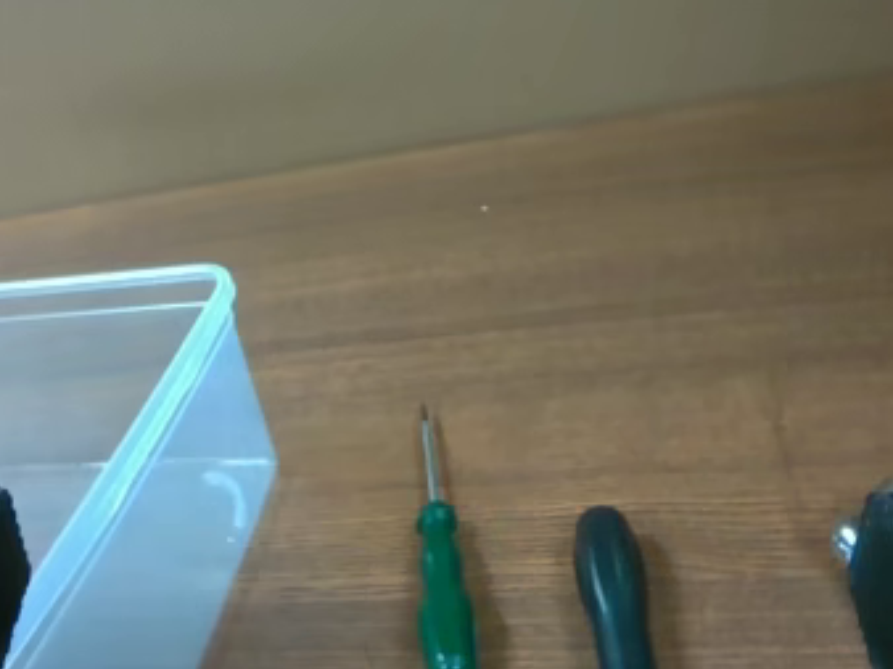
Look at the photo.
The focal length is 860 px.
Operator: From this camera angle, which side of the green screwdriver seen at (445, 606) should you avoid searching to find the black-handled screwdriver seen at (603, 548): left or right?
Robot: left
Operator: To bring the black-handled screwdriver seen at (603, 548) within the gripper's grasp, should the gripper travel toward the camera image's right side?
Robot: yes
